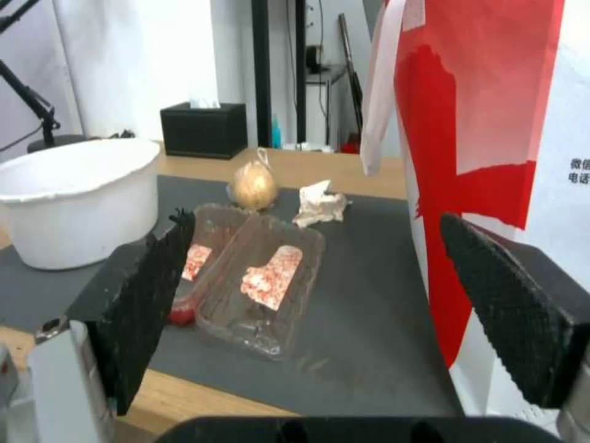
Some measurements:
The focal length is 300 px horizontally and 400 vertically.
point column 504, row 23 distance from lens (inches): 6.6
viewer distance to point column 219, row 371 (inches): 11.5
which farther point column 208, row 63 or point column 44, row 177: point column 208, row 63
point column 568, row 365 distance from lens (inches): 2.8
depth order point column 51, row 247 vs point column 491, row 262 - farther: point column 51, row 247
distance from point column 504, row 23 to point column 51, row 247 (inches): 20.0
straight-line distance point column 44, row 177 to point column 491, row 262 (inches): 24.9
